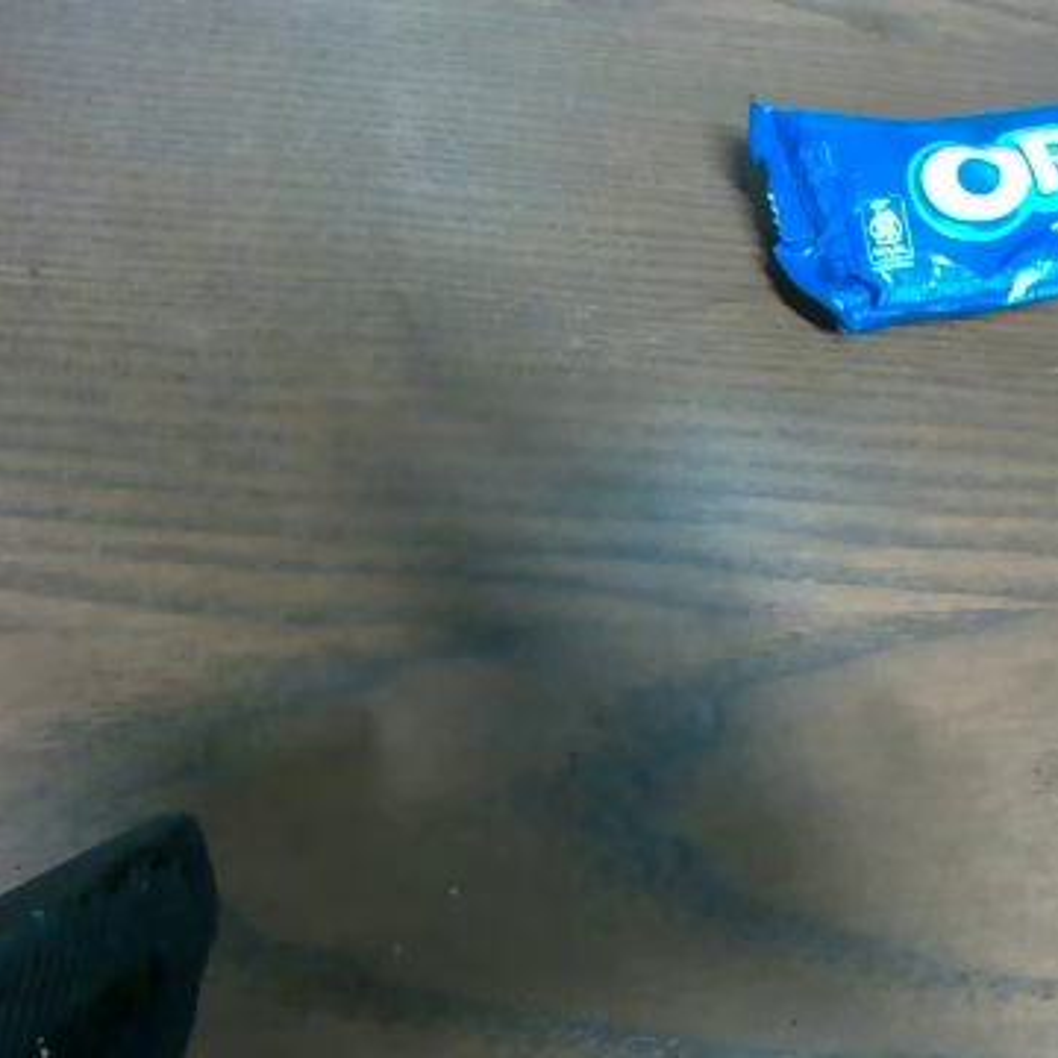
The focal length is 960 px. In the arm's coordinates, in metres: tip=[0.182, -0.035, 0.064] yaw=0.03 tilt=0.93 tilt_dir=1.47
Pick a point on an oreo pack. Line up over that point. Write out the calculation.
Oreo pack: at (959, 216)
Spot straight below the gripper: (577, 926)
Error right in the picture ≈ 0.078 m
Error up in the picture ≈ 0.150 m
Picture right, in the arm's axes = (cos(yaw), sin(yaw)) = (cos(0.03), sin(0.03)) = (1.000, 0.030)
Picture up, in the arm's axes = (-sin(yaw), cos(yaw)) = (-0.030, 1.000)
Move = error right × picture right + error up × picture up = 0.078 × (1.000, 0.030) + 0.150 × (-0.030, 1.000) = (0.073, 0.152) m
New position = tip + move = (0.182, -0.035) + (0.073, 0.152) = (0.255, 0.117) m
Distance to move = √(0.073² + 0.152²) = 0.169 m
Already lined up (within 0.02 m)? 0.169 ≥ 0.02, so no
